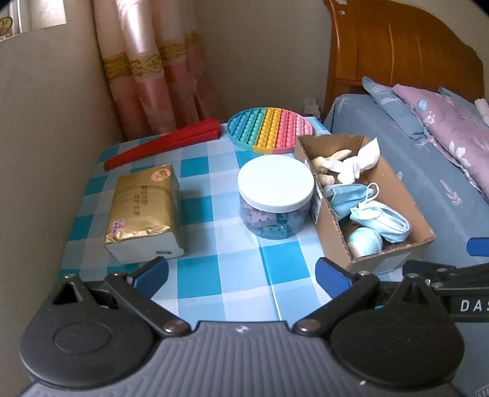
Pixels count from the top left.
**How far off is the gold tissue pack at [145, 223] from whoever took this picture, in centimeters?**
25.7 centimeters

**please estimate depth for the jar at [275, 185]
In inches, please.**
10.9 inches

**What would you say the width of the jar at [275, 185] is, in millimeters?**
87 millimeters

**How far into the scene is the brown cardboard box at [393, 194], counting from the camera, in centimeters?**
29.1 centimeters

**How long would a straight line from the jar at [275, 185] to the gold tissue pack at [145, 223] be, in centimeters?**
16.6 centimeters

